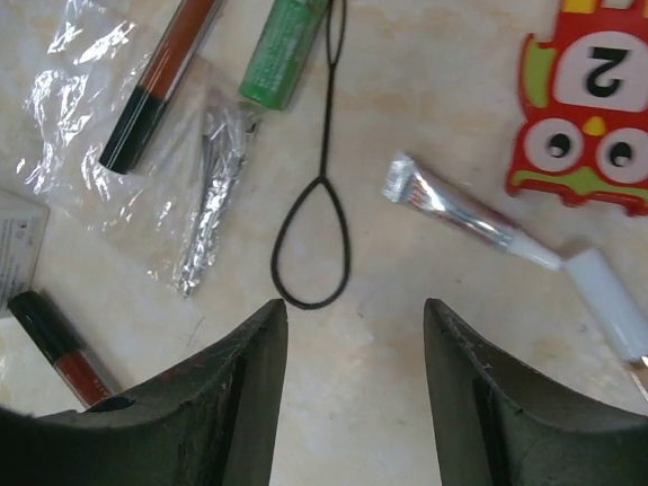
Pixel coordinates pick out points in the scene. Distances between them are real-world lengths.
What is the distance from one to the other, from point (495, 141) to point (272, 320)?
0.11 meters

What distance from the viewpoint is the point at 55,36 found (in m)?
0.25

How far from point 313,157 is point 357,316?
0.221ft

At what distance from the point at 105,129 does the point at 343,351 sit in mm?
152

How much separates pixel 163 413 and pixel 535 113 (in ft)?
0.47

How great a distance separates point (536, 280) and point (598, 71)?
0.242 ft

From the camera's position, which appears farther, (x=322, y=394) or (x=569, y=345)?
(x=322, y=394)

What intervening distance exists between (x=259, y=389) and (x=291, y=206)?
4.41 inches

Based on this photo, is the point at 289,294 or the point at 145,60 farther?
the point at 145,60

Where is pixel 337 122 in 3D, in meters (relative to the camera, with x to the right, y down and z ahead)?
(0.006, -0.049, 0.199)

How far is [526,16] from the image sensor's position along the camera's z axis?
172mm

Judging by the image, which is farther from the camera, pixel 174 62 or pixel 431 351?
pixel 174 62

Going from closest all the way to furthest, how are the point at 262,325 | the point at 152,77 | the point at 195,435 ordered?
the point at 195,435
the point at 262,325
the point at 152,77

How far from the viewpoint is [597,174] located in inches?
5.87

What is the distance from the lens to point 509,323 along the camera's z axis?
0.18 meters

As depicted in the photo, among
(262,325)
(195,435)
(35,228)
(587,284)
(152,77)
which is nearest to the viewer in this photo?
(195,435)

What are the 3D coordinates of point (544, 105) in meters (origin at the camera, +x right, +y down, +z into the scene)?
(0.073, -0.046, 0.155)

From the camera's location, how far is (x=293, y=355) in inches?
8.14

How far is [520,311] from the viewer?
0.574ft

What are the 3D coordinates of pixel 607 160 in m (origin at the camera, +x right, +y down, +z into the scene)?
(0.091, -0.027, 0.148)

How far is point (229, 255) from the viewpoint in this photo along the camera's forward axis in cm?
21.6

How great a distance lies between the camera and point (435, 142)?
0.607 feet

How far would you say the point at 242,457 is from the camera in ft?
0.30
